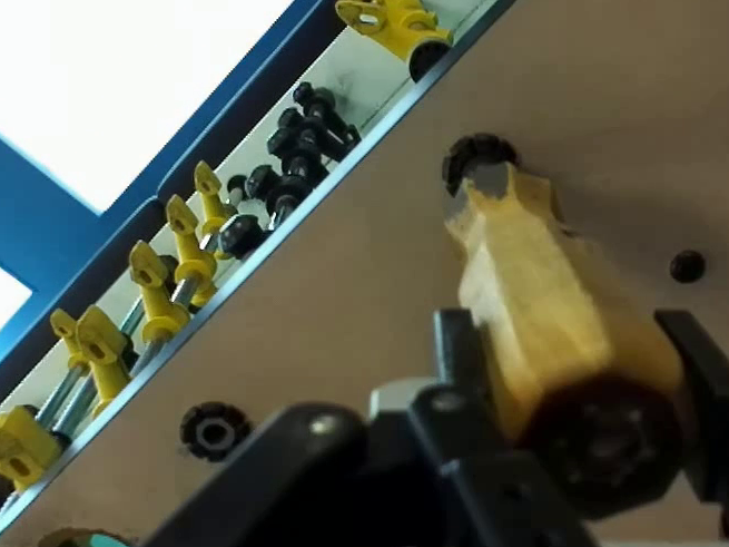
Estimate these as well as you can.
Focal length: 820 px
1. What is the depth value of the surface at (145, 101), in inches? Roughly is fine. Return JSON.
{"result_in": 122}
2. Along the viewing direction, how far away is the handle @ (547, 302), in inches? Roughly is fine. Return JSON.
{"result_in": 6}
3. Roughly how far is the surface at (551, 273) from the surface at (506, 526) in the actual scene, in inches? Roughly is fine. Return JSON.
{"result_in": 3}
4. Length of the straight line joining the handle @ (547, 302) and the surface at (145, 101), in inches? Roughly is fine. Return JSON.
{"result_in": 124}
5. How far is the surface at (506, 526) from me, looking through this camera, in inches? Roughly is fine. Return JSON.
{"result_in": 4}
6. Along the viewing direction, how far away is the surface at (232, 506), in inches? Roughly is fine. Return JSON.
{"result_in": 4}
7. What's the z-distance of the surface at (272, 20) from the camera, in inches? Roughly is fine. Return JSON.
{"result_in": 119}
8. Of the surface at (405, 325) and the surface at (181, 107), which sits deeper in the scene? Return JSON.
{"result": "surface at (181, 107)"}
